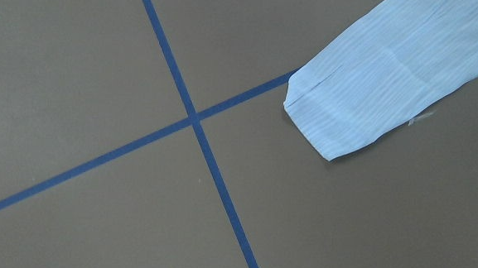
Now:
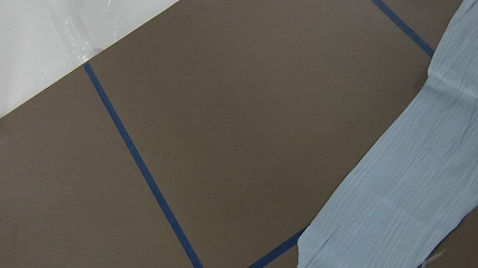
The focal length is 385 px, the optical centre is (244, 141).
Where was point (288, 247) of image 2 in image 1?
[279, 84]
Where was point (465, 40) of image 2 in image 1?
out of view
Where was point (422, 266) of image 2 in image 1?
[408, 123]
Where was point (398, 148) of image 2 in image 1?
[418, 1]
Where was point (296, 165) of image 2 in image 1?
[305, 1]
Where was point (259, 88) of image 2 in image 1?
out of view
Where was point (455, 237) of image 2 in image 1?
[450, 101]
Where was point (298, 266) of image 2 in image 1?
[284, 103]
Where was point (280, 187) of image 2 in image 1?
[282, 22]
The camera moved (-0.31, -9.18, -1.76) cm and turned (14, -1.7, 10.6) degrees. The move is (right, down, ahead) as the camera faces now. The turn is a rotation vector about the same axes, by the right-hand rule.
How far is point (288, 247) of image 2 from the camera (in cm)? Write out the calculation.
In image 1: (279, 84)
Lens distortion: small
Without the rotation = (279, 84) rotated by (-14, 1.7, -10.6) degrees = (288, 172)
Parallax in y = 172 - 247 = -75 px
Pixels from centre = 172 - 141 = 31 px
Depth = (focal length · move down - pixels from centre · move ahead) / parallax = (385 · (-9.18) - 31 · (-1.76)) / (-75) = (-3534.3 - (-54.56)) / (-75) = -3479.74 / (-75) = 46.4 cm
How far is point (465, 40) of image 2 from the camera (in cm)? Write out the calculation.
In image 1: out of view, so can't triangulate
Depth ≈ 50.2 cm
